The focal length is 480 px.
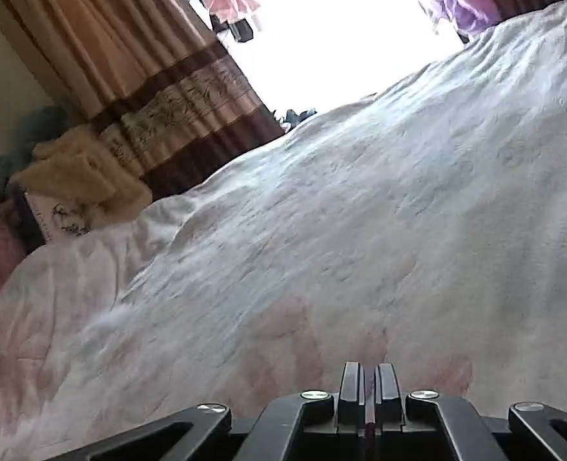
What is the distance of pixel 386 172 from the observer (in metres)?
0.684

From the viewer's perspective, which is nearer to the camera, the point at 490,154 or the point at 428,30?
the point at 490,154

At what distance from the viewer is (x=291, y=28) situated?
7.450ft

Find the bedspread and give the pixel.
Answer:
[500, 214]

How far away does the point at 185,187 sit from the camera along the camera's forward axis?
1735 millimetres

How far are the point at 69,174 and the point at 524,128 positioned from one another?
5.073ft

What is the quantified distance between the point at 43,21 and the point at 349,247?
1704mm

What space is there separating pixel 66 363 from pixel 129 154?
997mm

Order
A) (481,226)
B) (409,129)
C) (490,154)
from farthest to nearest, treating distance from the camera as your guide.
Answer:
(409,129) > (490,154) > (481,226)

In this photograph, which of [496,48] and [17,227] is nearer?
[496,48]

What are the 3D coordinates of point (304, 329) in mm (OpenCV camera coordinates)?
(20, 97, 464)

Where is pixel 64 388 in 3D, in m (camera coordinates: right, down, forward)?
(-0.417, 0.276, 0.781)

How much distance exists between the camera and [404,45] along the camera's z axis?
84.44 inches

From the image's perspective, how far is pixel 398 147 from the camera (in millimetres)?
742

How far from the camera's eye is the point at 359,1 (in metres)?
2.166

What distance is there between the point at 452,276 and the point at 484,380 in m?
0.127

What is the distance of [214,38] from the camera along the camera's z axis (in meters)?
1.646

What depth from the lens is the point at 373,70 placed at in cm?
212.3
